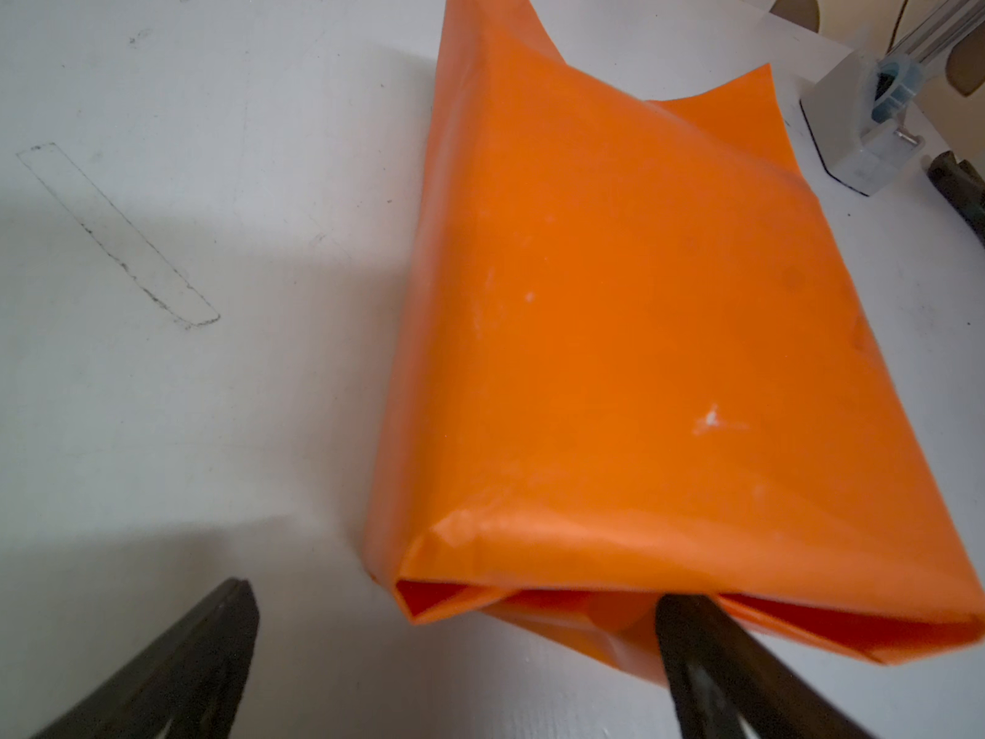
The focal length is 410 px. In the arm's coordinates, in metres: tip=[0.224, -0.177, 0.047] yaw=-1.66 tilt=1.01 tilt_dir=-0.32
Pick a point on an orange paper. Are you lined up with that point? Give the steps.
Orange paper: pixel (647, 429)
Where the gripper would land if lowered vertically: (415, 602)
Error right in the image ≈ 0.035 m
Error up in the image ≈ 0.033 m
Image right, in the arm's axes = (cos(yaw), sin(yaw)) = (cos(-1.66), sin(-1.66)) = (-0.089, -0.996)
Image up, in the arm's axes = (-sin(yaw), cos(yaw)) = (0.996, -0.089)
Move = error right × image right + error up × image up = 0.035 × (-0.089, -0.996) + 0.033 × (0.996, -0.089) = (0.030, -0.038) m
Target = tip + move = (0.224, -0.177) + (0.030, -0.038) = (0.254, -0.215) m
Distance to move = √(0.030² + (-0.038)²) = 0.048 m
Lined up (within 0.02 m)? 0.048 ≥ 0.02, so no
